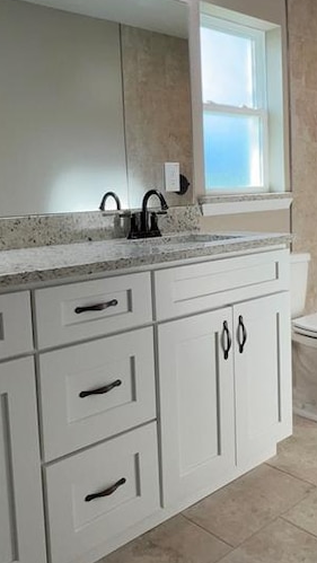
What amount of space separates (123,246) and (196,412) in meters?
0.62

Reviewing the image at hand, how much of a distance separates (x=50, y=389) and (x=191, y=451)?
62 centimetres

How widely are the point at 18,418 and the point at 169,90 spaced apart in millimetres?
1477

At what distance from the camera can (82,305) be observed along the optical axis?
1423 mm

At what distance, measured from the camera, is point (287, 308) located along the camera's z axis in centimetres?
206

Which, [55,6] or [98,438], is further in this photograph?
[55,6]

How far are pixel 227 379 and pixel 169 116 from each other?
1.12m

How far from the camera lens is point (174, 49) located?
2.15 meters

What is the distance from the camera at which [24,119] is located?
70.6 inches

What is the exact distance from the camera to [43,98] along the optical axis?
6.01ft

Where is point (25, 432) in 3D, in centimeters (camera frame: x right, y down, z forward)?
(-33, 37, 136)

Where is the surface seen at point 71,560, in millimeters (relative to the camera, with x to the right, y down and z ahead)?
(-237, 762, 1520)

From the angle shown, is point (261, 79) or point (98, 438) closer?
point (98, 438)

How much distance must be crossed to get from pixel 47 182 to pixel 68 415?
861 mm

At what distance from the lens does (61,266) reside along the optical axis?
1.34 m

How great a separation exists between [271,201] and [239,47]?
81 centimetres

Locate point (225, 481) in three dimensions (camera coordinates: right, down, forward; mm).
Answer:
(244, 712, 1937)

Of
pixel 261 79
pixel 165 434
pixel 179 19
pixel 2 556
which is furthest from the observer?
pixel 261 79

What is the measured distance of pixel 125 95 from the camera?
6.70 ft

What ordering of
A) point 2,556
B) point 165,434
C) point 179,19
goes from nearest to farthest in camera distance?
point 2,556 < point 165,434 < point 179,19

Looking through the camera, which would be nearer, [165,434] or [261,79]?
[165,434]

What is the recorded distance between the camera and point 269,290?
200 centimetres

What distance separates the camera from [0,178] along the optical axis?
1.76 m
